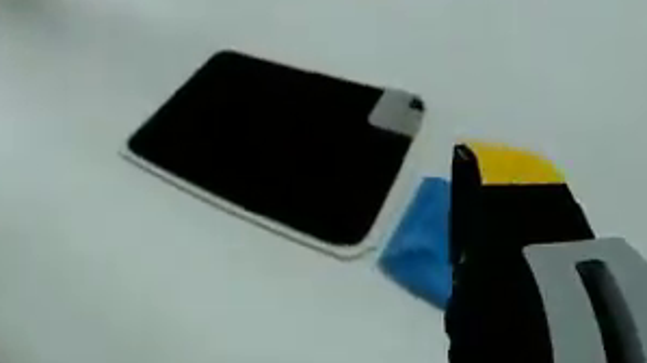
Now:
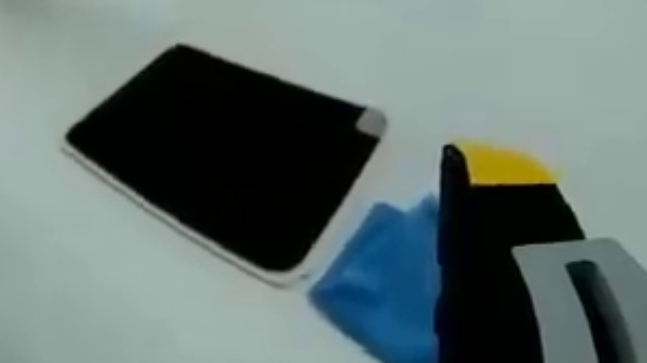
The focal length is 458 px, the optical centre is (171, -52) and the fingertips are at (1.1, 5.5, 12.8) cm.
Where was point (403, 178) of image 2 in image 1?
[443, 155]
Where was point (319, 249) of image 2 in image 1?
[380, 222]
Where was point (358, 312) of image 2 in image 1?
[423, 273]
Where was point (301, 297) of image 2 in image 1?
[371, 265]
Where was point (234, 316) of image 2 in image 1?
[311, 290]
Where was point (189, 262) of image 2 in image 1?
[258, 245]
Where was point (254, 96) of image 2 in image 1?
[304, 93]
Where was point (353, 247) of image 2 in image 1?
[411, 216]
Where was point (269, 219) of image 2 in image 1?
[332, 201]
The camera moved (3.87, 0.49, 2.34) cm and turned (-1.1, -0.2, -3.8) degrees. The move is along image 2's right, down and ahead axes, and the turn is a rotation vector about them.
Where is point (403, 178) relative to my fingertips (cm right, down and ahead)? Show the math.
Match in image 1: (443, 155)
Lens distortion: too large to triangulate
Depth by eye: about 26.3 cm
Right of the camera: about 16.4 cm
Down from the camera: about 16.3 cm
Offset = (right, down, depth) - fingertips = (16.4, 16.3, 26.3) - (1.1, 5.5, 12.8) = (15.3, 10.8, 13.5) cm
Between the fingers? no
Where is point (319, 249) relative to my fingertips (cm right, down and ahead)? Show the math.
Match in image 1: (380, 222)
Lens distortion: too large to triangulate
Depth by eye: about 23.1 cm
Right of the camera: about 9.3 cm
Down from the camera: about 19.0 cm
Offset = (right, down, depth) - fingertips = (9.3, 19.0, 23.1) - (1.1, 5.5, 12.8) = (8.2, 13.5, 10.3) cm
Between the fingers? no
